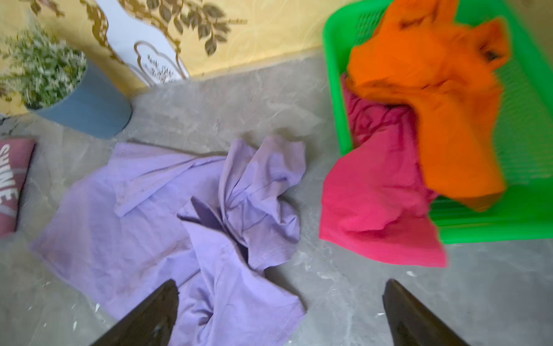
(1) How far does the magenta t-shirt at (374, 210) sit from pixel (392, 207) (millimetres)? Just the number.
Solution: 25
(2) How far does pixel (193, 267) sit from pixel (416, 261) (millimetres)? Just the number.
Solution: 318
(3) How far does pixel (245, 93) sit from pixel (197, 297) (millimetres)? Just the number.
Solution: 381
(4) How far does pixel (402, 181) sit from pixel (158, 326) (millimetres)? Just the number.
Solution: 290
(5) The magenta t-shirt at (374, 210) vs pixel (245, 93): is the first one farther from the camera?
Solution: No
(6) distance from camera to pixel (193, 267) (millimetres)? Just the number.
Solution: 348
